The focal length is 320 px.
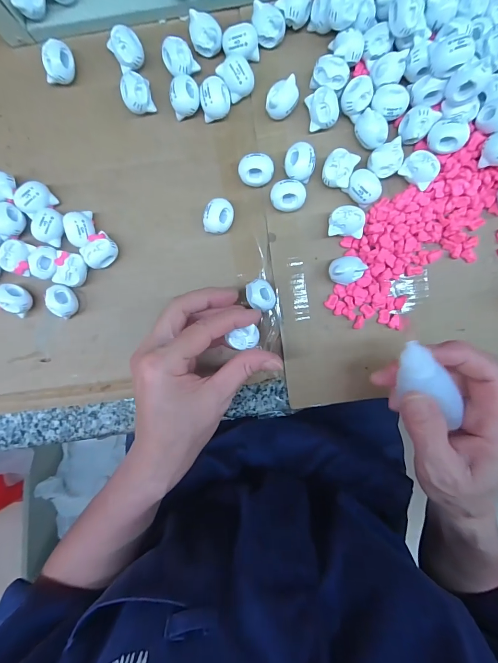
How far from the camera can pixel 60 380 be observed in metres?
0.268

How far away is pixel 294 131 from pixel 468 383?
218 mm

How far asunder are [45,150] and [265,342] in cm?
23.7

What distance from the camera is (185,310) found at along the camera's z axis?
8.63 inches

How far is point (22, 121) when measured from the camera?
0.840 feet

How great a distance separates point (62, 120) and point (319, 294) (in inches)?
9.89

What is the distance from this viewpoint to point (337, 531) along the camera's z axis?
246 mm

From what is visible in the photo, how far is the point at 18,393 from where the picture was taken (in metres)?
0.270

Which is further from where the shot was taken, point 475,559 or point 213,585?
point 475,559

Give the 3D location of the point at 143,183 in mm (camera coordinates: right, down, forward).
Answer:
(-85, -119, 257)

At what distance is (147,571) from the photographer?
215 mm

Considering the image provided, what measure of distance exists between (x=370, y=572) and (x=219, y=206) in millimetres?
275

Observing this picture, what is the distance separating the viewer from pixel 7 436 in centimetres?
28.1

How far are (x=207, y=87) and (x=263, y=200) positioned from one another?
87 millimetres

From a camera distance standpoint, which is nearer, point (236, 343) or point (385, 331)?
point (236, 343)

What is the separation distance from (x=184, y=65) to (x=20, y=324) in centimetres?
23.9

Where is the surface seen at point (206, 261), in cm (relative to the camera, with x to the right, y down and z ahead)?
(-3.5, -5.7, 26.1)

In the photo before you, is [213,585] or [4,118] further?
[4,118]

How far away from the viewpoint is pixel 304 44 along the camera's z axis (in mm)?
243

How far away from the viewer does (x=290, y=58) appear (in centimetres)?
24.6

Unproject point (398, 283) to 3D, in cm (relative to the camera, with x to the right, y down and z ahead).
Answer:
(12.4, -4.0, 26.3)
